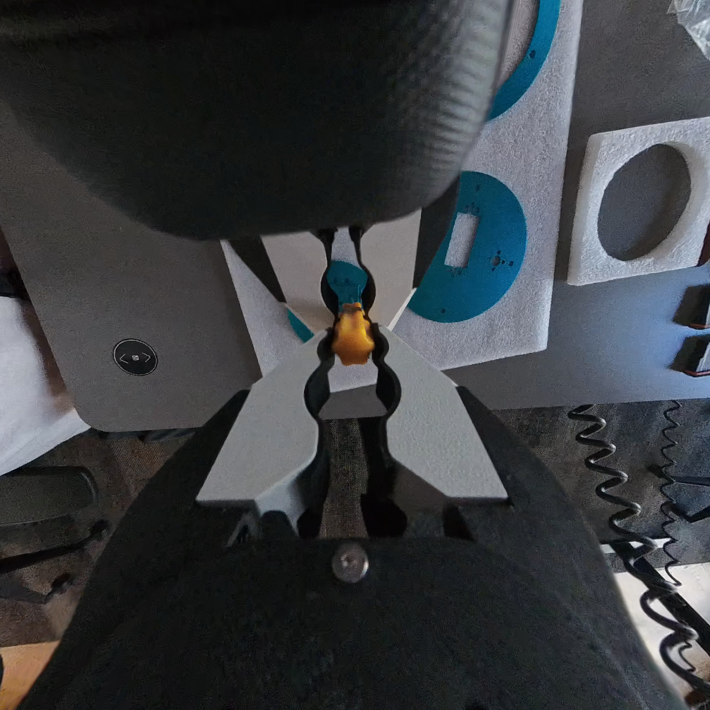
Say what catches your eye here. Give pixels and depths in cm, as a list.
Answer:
- orange handle (351, 342): 11.9 cm

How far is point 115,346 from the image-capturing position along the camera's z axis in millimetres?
255

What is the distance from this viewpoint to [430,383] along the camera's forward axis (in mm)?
97

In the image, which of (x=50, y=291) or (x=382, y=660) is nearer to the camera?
(x=382, y=660)

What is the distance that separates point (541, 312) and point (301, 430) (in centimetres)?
28.7

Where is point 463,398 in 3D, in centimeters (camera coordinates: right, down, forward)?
(3.3, 1.3, 9.1)

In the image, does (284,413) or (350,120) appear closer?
(350,120)

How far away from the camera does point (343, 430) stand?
117.9cm

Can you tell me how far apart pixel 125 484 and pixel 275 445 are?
4.816 feet

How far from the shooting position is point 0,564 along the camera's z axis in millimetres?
1042

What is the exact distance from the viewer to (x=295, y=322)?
0.26 meters

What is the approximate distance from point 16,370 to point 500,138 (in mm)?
424

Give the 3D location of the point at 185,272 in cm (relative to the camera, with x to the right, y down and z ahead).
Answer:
(-13.6, -6.6, 23.9)

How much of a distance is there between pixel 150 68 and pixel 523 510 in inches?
3.31

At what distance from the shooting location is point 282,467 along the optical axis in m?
0.07

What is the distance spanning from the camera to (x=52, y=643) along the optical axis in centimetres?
146.8

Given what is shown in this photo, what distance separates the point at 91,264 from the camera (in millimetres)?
229

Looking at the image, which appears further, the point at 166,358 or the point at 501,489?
the point at 166,358
